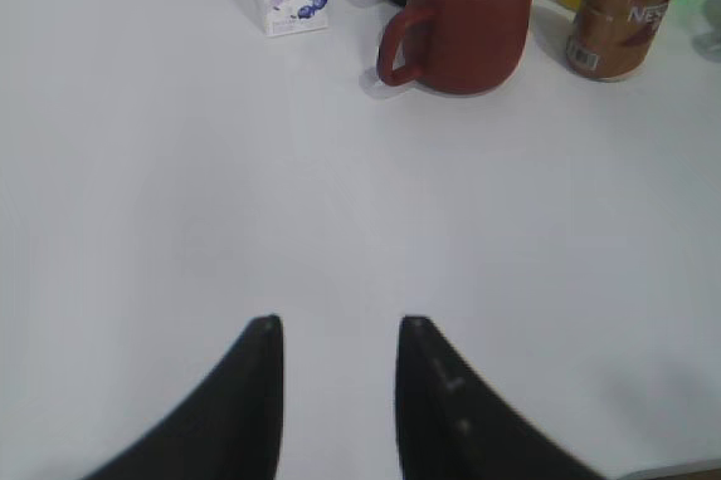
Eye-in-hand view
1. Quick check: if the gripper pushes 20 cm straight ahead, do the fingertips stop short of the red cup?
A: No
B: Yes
B
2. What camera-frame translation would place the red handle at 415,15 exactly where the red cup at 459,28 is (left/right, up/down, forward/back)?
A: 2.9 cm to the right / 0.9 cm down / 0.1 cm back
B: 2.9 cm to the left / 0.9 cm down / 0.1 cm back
A
